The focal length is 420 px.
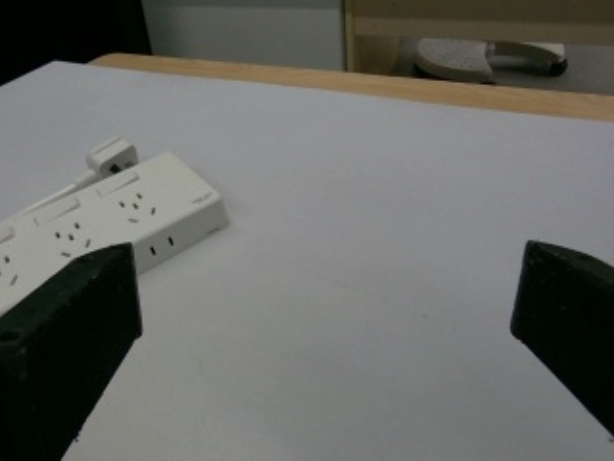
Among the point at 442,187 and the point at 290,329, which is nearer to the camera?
the point at 290,329

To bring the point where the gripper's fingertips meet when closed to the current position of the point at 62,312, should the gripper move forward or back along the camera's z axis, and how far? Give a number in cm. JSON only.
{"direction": "back", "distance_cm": 4.7}

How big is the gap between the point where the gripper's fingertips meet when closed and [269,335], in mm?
118

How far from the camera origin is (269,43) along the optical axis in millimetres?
1517

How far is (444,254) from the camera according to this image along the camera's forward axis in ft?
0.818

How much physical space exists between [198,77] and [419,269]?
1.271ft

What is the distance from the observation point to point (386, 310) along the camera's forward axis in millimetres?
223

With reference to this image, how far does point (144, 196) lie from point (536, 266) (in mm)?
249

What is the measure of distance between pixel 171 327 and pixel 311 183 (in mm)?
148

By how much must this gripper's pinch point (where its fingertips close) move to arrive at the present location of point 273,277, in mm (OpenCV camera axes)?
(-24, 21, 135)

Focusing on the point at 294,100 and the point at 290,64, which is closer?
the point at 294,100

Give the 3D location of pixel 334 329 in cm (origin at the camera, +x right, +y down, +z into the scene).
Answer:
(1.4, 5.1, 21.6)

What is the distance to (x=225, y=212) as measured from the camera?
280 millimetres

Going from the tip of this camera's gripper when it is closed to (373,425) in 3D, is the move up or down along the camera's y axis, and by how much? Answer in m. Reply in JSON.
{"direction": "down", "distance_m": 0.077}

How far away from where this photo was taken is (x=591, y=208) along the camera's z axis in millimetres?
267

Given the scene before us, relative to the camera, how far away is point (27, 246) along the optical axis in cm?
25.1

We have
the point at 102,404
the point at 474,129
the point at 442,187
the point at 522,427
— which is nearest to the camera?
the point at 522,427

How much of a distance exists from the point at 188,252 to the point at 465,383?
17.7 centimetres

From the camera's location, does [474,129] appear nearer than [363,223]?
No

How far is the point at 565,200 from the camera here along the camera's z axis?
0.275 metres

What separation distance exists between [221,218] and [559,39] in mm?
1289

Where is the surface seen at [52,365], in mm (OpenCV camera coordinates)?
(-40, 21, 63)

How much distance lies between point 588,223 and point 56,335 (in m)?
0.286

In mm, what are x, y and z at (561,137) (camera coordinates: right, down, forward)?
(197, -72, 331)

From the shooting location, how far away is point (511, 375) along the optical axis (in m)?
0.190

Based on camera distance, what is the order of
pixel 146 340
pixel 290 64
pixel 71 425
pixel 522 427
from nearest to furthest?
pixel 71 425
pixel 522 427
pixel 146 340
pixel 290 64

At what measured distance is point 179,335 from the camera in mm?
222
